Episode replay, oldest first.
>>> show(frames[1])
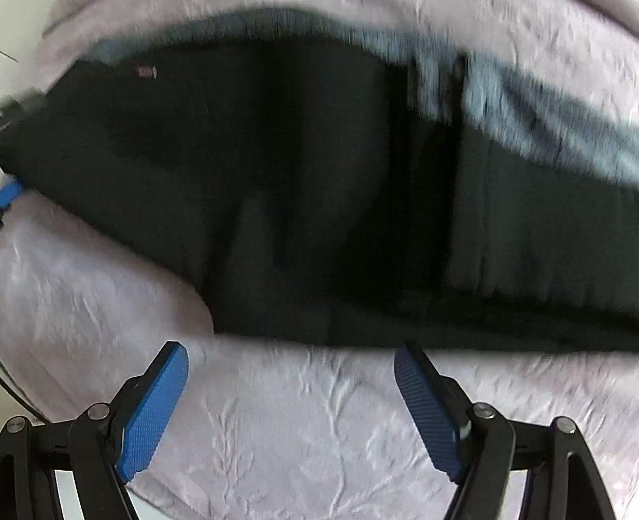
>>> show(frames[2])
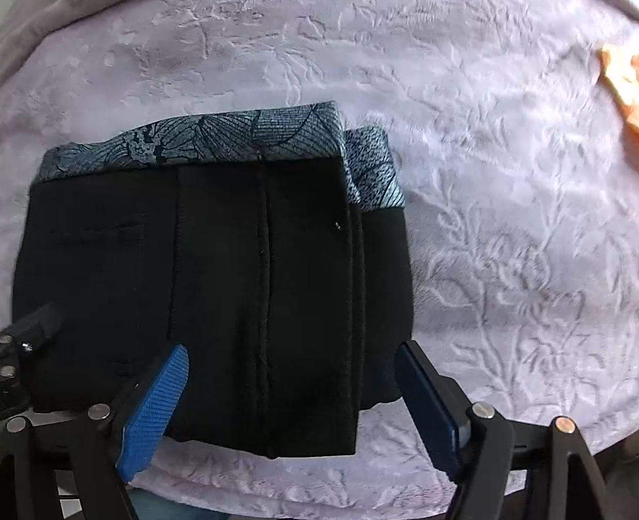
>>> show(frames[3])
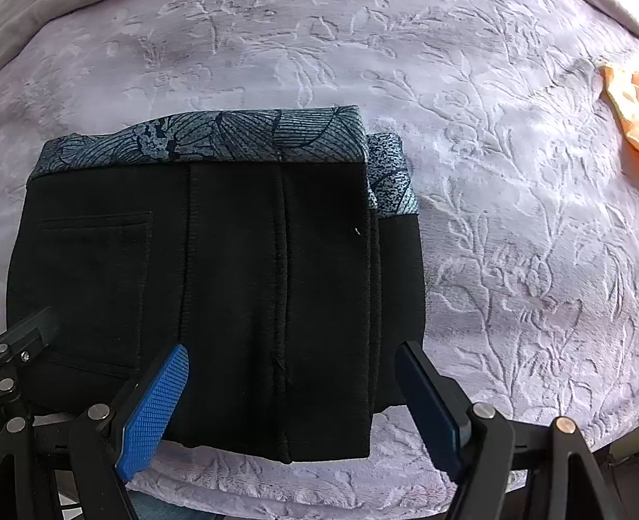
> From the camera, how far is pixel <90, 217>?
About 6.0 in
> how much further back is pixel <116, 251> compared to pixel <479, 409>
About 3.1 in
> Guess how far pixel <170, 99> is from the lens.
About 9.1 in
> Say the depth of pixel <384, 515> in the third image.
About 7.1 in
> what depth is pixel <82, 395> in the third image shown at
About 4.8 in
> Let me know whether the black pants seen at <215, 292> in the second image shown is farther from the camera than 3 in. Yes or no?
Yes
